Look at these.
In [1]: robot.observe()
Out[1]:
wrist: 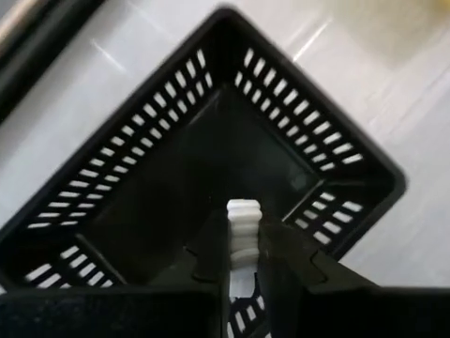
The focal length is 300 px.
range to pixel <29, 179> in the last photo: 183 mm
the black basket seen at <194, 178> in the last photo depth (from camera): 179 mm
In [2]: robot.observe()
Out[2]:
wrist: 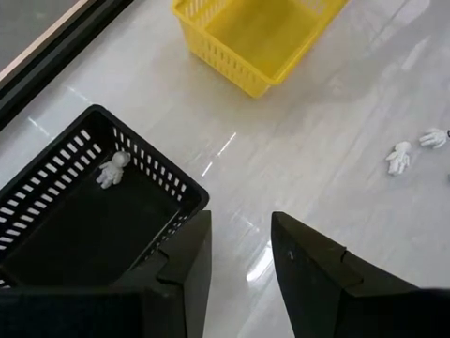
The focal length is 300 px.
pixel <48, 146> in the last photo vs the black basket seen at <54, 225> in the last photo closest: pixel <48, 146> in the last photo
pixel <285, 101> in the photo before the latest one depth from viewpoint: 152 mm
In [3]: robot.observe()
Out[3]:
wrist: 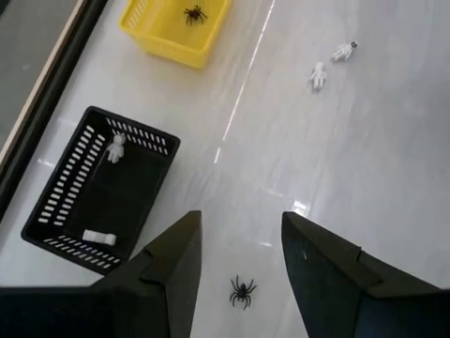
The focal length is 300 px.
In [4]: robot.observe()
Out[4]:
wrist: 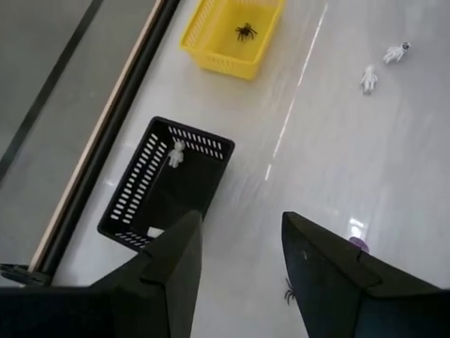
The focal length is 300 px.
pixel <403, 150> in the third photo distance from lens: 376 mm
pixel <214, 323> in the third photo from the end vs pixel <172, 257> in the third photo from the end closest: pixel <172, 257> in the third photo from the end
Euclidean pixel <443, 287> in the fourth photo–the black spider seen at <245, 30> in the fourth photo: 412 mm
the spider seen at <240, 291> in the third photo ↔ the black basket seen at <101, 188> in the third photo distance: 202 mm
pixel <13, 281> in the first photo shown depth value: 127 mm
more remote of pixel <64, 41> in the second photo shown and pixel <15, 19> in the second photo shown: pixel <15, 19> in the second photo shown
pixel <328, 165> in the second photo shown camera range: 297 mm
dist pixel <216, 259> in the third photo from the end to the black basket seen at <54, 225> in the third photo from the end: 136 mm
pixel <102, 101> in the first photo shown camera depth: 185 mm
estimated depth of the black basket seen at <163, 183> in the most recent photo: 403 mm
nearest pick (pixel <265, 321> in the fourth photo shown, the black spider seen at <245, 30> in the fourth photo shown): pixel <265, 321> in the fourth photo shown
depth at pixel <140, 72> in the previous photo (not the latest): 404 mm
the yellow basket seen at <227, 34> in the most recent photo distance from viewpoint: 464 mm
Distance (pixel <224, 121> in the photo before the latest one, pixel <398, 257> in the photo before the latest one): 257 mm
